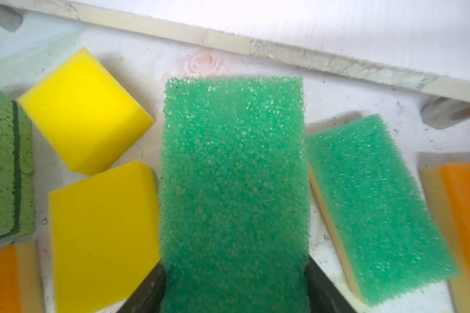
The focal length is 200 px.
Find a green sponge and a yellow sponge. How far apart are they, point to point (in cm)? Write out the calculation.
Green sponge: at (235, 197), depth ≈ 8.2 cm
Yellow sponge: at (89, 118), depth ≈ 15.8 cm
Gap across the image ≈ 12.5 cm
Depth gap = 15.8 − 8.2 = 7.6 cm
Total distance = √(gap across the image² + depth gap²) = √(12.5² + 7.6²) = 14.6 cm
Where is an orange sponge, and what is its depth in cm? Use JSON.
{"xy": [4, 301], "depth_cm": 13.5}
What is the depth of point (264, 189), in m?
0.084
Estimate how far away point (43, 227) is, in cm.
16.6
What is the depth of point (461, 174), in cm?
14.5
